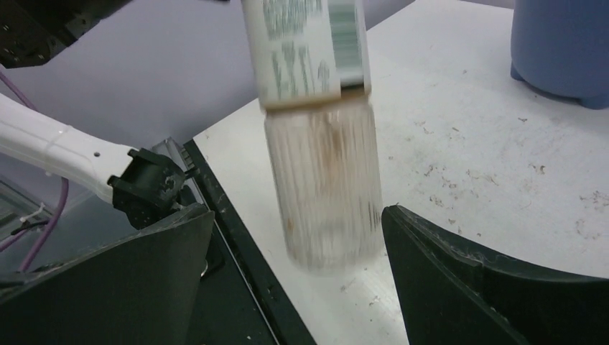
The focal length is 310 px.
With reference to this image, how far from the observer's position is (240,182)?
21.46 inches

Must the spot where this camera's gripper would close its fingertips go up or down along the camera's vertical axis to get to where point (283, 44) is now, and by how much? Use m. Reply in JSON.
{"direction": "up", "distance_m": 0.065}

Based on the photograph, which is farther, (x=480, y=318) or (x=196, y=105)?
(x=196, y=105)

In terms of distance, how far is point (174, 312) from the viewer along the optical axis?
10.8 cm

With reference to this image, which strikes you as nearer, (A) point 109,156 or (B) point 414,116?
(A) point 109,156

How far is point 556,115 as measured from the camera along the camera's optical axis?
440 millimetres

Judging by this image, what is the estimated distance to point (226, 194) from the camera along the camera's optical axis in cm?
53.8

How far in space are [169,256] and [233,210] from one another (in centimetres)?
41.3

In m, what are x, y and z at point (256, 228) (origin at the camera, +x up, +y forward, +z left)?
(-0.084, 0.467, 0.069)

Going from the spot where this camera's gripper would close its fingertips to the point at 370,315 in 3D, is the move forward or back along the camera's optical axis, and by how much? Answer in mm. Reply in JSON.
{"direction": "forward", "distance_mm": 189}

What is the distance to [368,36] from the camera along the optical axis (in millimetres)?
759

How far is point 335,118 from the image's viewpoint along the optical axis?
112mm

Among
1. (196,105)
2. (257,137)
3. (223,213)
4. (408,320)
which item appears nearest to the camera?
(408,320)

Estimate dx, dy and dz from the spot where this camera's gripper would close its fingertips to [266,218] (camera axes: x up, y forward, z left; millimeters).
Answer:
(-52, 323, 51)

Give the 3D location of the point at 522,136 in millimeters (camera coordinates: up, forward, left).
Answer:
(50, 434, -310)

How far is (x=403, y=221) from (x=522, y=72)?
0.494m

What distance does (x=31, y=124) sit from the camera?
0.363 meters

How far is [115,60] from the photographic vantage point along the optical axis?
573mm

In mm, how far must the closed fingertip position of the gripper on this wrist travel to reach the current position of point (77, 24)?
210

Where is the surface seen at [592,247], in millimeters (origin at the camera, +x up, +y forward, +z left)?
(-78, 318, -300)

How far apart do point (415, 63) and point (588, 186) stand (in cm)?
37.1

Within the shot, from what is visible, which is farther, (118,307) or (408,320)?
(408,320)

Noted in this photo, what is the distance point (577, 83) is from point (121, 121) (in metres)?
0.774

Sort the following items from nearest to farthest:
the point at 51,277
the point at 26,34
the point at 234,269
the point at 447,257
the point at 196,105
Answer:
the point at 51,277 < the point at 447,257 < the point at 26,34 < the point at 234,269 < the point at 196,105

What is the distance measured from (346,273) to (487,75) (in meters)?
0.427

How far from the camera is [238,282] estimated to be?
16.32 inches
